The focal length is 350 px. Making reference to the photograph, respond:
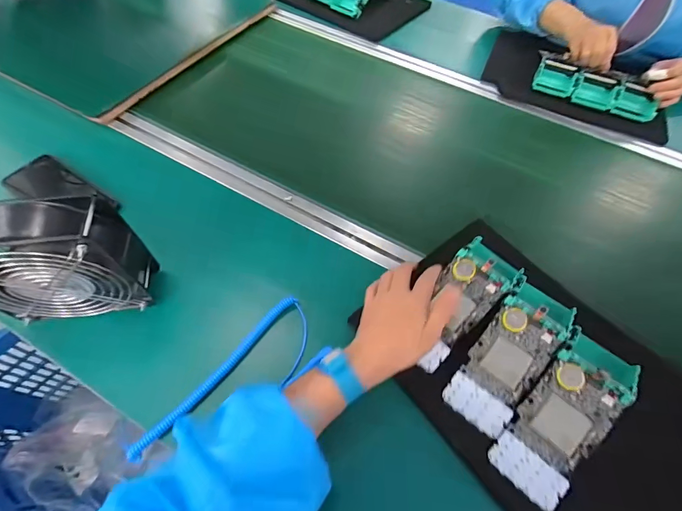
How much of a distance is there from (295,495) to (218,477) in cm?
6.6

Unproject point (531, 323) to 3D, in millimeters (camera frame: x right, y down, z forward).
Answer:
(208, 74, 379)

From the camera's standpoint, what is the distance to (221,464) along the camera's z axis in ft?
0.86

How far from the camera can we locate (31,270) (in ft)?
1.09

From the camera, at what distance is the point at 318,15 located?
79.2 centimetres

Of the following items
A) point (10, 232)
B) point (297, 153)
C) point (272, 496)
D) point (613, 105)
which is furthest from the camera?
point (297, 153)

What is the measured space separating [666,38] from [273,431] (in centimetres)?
95.3

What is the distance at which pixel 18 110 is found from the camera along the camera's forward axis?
2.589 ft

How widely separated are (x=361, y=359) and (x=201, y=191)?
544 millimetres

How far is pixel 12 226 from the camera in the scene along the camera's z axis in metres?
0.32

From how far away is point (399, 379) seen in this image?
1.277 ft

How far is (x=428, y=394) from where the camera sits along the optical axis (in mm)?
378

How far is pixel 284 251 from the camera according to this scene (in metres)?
0.76

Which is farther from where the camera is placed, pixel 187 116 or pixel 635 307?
pixel 635 307

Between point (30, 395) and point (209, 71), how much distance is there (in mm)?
881

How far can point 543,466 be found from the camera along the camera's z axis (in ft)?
1.09

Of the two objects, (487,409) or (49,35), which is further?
(49,35)

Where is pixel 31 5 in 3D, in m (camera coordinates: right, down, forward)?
(-0.666, -0.539, 0.747)

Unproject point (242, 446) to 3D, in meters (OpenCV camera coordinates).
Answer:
(-0.077, 0.149, 0.272)

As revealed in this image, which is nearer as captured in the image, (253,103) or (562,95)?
(562,95)

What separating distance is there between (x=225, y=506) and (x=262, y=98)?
0.74m

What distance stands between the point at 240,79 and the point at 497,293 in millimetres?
663

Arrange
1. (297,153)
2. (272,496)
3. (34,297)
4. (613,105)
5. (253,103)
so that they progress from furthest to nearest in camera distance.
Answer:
(297,153)
(253,103)
(613,105)
(34,297)
(272,496)
